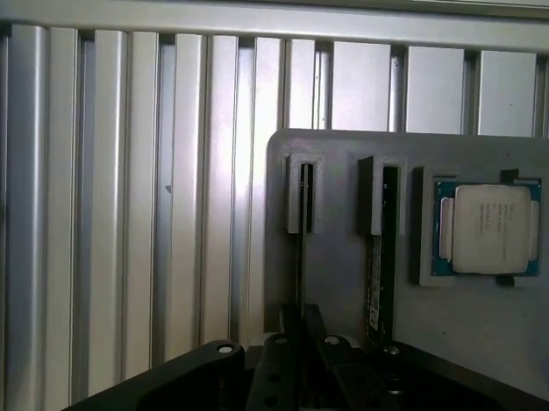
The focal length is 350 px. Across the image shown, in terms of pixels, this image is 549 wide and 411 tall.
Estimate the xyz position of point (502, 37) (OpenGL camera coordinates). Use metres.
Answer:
(0.121, 0.090, -0.183)

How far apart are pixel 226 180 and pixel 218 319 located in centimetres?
7.2

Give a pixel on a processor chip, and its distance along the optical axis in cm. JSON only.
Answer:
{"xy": [489, 228], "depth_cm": 16.3}

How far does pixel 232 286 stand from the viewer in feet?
0.588

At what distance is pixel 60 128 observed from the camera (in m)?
0.172

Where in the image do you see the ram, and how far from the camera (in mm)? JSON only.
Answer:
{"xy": [375, 275], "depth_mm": 163}

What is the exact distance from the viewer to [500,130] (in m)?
0.182

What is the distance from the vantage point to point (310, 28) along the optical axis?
6.98 inches

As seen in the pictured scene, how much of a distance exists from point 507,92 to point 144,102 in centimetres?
19.0

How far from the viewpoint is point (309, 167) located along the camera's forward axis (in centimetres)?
15.2

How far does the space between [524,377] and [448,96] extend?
0.153 metres

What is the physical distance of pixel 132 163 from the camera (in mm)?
174

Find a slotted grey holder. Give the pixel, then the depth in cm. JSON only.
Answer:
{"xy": [341, 258], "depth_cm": 17.3}

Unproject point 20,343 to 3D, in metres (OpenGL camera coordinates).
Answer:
(-0.128, -0.070, -0.171)

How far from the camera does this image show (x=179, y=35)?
17.4 centimetres

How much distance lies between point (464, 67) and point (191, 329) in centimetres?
20.0

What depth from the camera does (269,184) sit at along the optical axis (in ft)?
0.571

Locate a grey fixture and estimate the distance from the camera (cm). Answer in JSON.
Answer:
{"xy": [344, 284], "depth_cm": 17.3}
